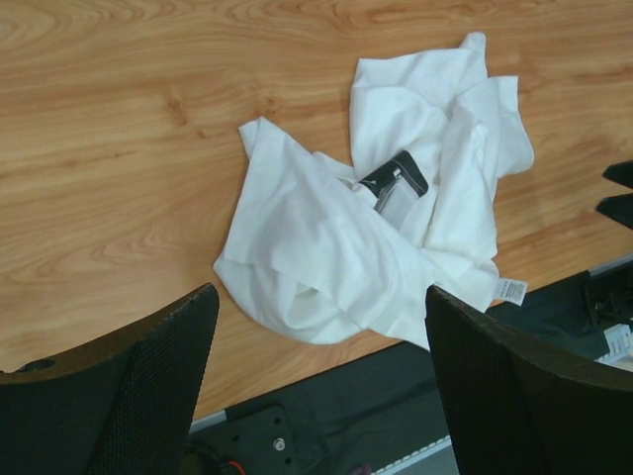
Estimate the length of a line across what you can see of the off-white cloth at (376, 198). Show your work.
Physical span ≈ 31.0 cm
Edge pixels: (350, 335), (403, 56)
Span in the image = √((403 − 350)² + (335 − 56)²) = 284 px
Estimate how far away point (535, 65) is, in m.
0.504
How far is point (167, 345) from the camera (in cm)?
9.7
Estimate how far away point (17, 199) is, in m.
0.318
